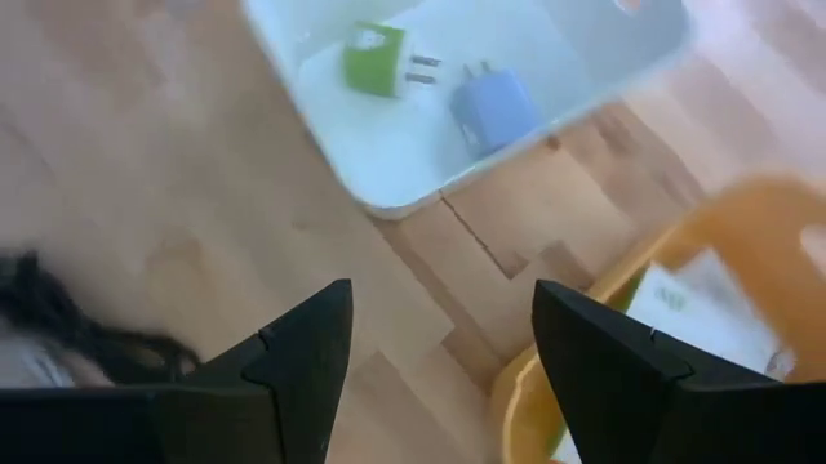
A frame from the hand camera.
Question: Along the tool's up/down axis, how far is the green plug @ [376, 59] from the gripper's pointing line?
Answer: Up: 6.5 centimeters.

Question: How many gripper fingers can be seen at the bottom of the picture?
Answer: Two

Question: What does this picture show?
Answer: A black two-fingered gripper hovers over a wooden surface with a white bin holding a green plug and a blue plug, an orange container of white items, and a dark tangled object at the left.

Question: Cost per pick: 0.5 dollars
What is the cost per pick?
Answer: The cost per pick is 0.5 dollars.

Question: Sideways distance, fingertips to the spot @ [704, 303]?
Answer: Right: 16.4 centimeters.

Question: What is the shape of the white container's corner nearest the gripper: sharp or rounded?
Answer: Rounded

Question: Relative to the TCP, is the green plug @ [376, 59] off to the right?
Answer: No.

